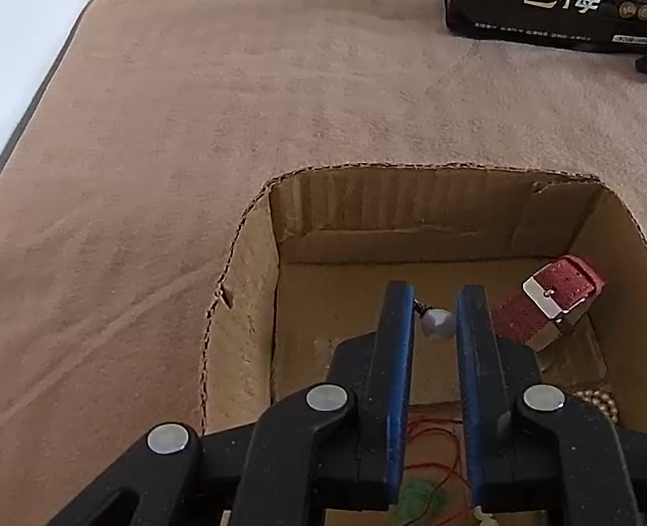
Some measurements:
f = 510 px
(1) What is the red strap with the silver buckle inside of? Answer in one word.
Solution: Box
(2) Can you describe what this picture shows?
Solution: Black gripper jaws with blue inner edges reach over an open cardboard box holding a red strap with a silver buckle, red cord and a shiny round bead, all on a brownish-pink fabric surface with a black package near the top.
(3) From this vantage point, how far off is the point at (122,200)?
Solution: 11.6 inches.
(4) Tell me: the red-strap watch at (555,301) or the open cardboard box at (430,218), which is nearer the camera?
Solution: The red-strap watch.
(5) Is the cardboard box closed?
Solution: No, it's open.
